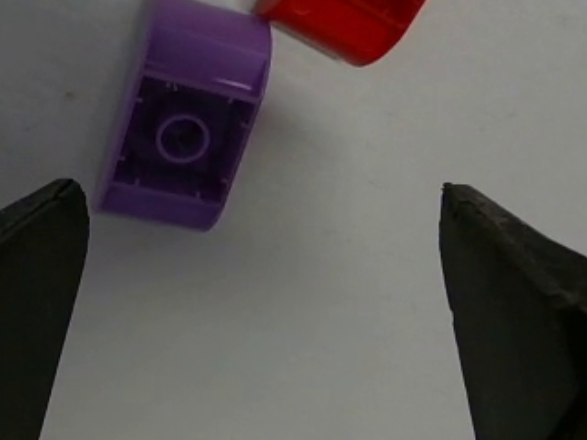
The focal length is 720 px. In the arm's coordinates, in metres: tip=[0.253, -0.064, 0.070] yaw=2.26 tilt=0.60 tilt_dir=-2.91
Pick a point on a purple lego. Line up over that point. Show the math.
Purple lego: pixel (200, 73)
Going straight down, the gripper lands at: (224, 135)
Error right in the image ≈ -0.005 m
Error up in the image ≈ 0.017 m
Image right, in the arm's axes = (cos(yaw), sin(yaw)) = (cos(2.26), sin(2.26)) = (-0.636, 0.772)
Image up, in the arm's axes = (-sin(yaw), cos(yaw)) = (-0.772, -0.636)
Move = error right × image right + error up × image up = -0.005 × (-0.636, 0.772) + 0.017 × (-0.772, -0.636) = (-0.010, -0.015) m
Goal = tip + move = (0.253, -0.064) + (-0.010, -0.015) = (0.243, -0.079) m
Length of the move = √((-0.010)² + (-0.015)²) = 0.018 m
Already lined up (within 0.02 m)? 0.018 < 0.02, so yes
